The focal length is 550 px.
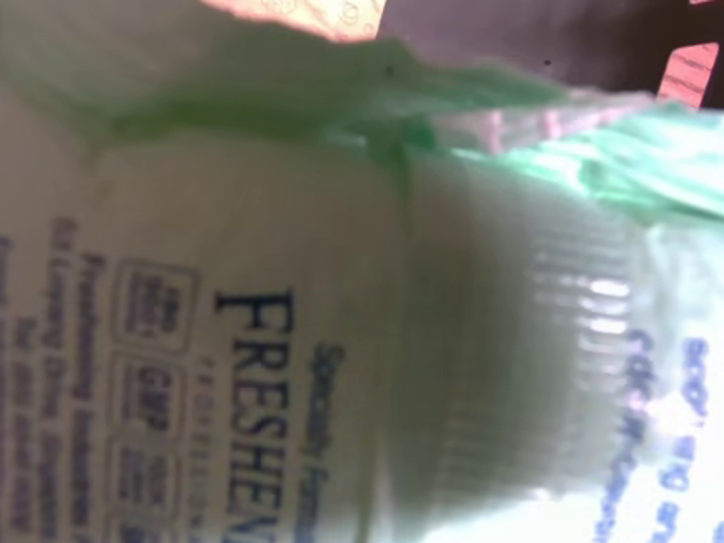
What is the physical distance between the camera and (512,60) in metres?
0.14

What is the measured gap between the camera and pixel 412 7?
0.13 m

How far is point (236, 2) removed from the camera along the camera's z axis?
0.12 metres

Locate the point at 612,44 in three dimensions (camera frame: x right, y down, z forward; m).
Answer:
(0.065, -0.059, 0.137)

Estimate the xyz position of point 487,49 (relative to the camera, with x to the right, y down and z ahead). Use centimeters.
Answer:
(3.1, -5.5, 13.3)

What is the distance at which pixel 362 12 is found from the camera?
0.406ft

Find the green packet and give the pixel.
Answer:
(336, 296)

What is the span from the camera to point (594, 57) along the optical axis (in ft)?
0.45

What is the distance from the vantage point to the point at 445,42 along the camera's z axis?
0.430 ft

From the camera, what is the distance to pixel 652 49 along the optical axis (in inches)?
5.23

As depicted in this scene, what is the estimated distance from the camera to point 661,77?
5.16 inches
